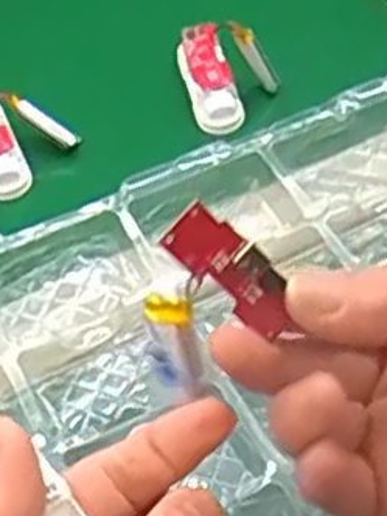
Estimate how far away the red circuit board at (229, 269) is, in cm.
25.9
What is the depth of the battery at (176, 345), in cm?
28.0
